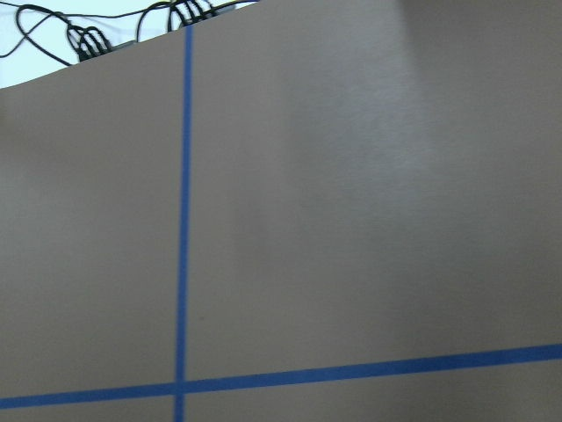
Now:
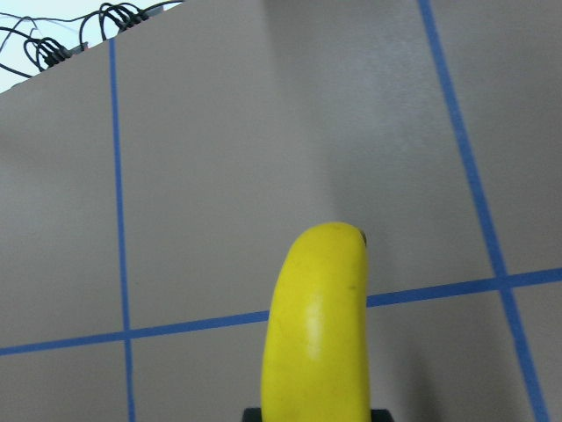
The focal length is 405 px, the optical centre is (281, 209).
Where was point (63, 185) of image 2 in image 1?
[104, 187]
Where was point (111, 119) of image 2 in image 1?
[179, 113]
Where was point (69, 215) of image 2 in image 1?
[108, 224]
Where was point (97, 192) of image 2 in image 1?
[151, 198]
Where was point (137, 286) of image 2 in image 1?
[201, 322]
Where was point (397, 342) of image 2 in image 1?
out of view
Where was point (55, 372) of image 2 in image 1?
out of view
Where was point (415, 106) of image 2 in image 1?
out of view
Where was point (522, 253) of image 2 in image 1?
out of view
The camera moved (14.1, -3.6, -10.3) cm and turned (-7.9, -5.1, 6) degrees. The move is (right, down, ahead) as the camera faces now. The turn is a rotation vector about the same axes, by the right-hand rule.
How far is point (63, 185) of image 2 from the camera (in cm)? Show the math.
In image 1: (104, 187)
Lens distortion: small
Without the rotation = (104, 187) rotated by (7.9, 5.1, -6) degrees = (139, 149)
Disparity in x = 139 - 63 = 76 px
Pixels from centre = 139 - 281 = -142 px
Depth = (focal length × move right - pixels from centre × move ahead) / disparity = (405 × 14.1 - (-142) × (-10.3)) / 76 = (5710.5 - 1462.6) / 76 = 4247.9 / 76 = 55.9 cm
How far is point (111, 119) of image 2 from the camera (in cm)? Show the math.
In image 1: (179, 113)
Lens distortion: small
Without the rotation = (179, 113) rotated by (7.9, 5.1, -6) degrees = (201, 64)
Disparity in x = 201 - 111 = 90 px
Pixels from centre = 201 - 281 = -80 px
Depth = (focal length × move right - pixels from centre × move ahead) / disparity = (405 × 14.1 - (-80) × (-10.3)) / 90 = (5710.5 - 824) / 90 = 4886.5 / 90 = 54.3 cm
